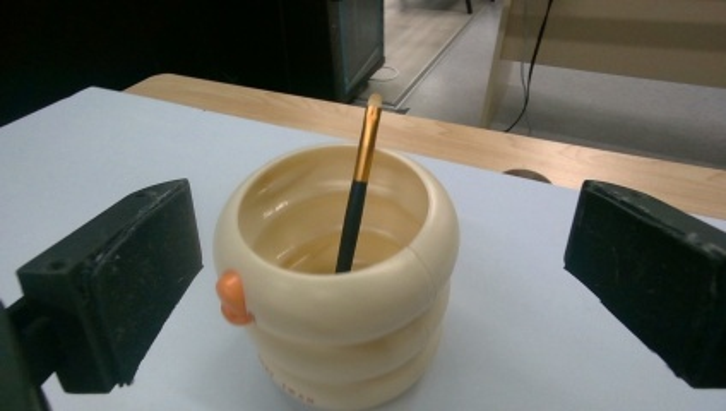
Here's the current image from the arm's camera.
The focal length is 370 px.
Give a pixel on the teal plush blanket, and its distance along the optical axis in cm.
teal plush blanket not visible
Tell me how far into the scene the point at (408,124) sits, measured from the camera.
42.4 cm
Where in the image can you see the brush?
(360,180)
